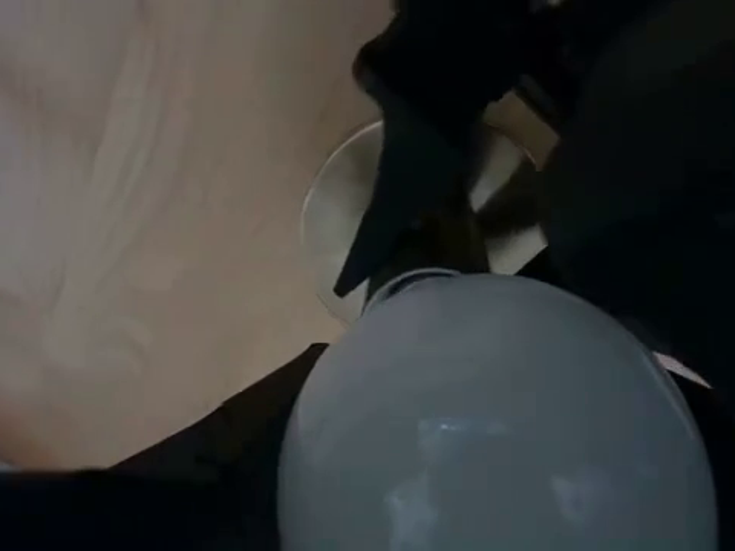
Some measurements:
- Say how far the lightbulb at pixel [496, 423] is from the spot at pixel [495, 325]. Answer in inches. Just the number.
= 0.5
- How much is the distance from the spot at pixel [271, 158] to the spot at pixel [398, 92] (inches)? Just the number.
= 4.1
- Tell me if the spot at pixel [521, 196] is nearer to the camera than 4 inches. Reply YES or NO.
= NO
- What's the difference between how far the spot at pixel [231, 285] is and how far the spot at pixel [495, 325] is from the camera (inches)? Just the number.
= 5.7
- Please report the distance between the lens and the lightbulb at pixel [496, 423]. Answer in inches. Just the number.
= 2.5
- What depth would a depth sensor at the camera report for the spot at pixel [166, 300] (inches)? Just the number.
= 8.6
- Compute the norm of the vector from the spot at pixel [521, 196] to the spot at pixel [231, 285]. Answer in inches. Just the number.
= 4.8
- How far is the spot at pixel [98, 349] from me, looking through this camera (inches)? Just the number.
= 9.2
